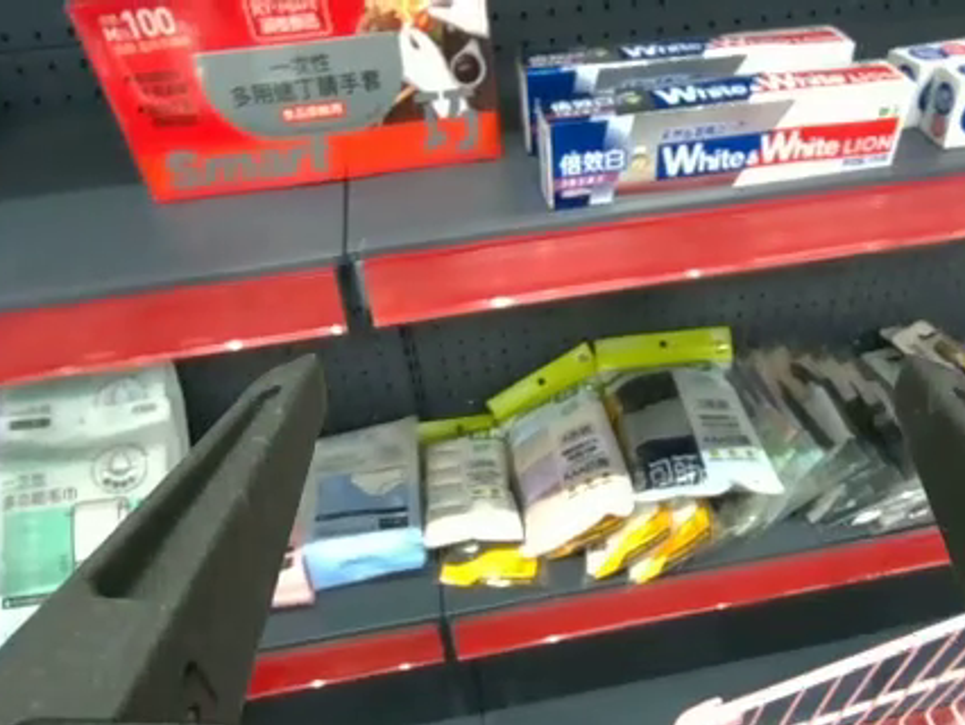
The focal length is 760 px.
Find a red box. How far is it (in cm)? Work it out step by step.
Location: (270, 91)
Edges: (109, 100), (494, 100)
Size in the image = 494 - 109 = 385 px
Physical size ≈ 23.5 cm
Distance = focal length · physical size / size in the image = 760 · 23.5 / 385 = 46.4 cm
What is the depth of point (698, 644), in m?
1.102
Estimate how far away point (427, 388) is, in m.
0.872
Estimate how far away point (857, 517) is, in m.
0.759
